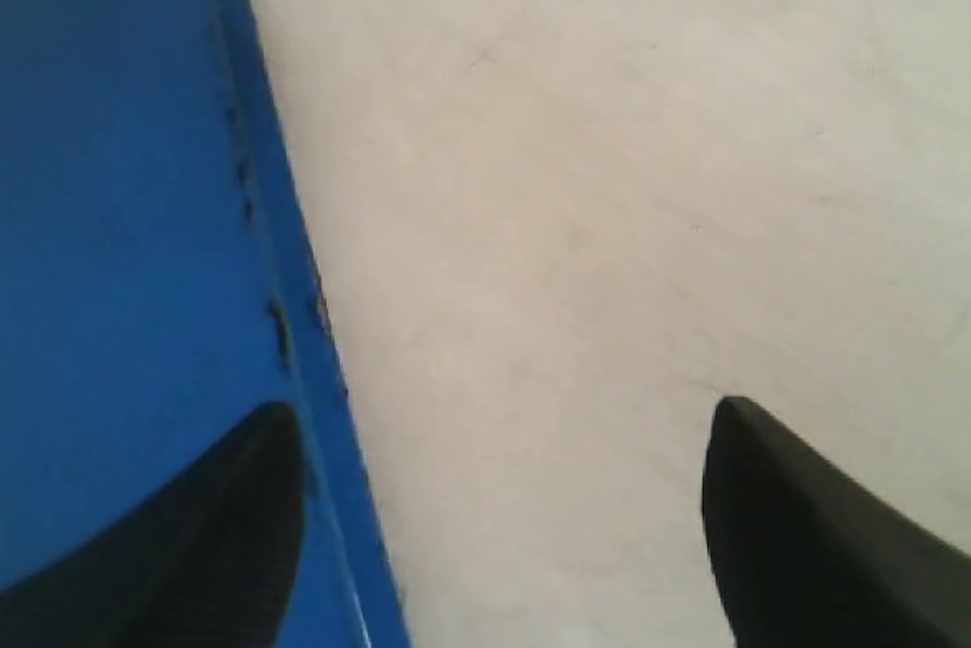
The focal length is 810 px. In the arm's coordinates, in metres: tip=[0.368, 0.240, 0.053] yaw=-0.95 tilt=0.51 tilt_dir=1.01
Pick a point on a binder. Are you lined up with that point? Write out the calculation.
Binder: pixel (112, 241)
Where the gripper would land: (553, 415)
Error right in the image ~ -0.100 m
Error up in the image ~ 0.037 m
Image right, in the arm's axes = (cos(yaw), sin(yaw)) = (cos(-0.95), sin(-0.95)) = (0.582, -0.813)
Image up, in the arm's axes = (-sin(yaw), cos(yaw)) = (0.813, 0.582)
Move = error right * image right + error up * image up = -0.100 * (0.582, -0.813) + 0.037 * (0.813, 0.582) = (-0.028, 0.103) m
Target = tip + move = (0.368, 0.240) + (-0.028, 0.103) = (0.340, 0.343) m
Length of the move = sqrt((-0.028)**2 + 0.103**2) = 0.107 m
Lined up (within 0.02 m)? 0.107 >= 0.02, so no
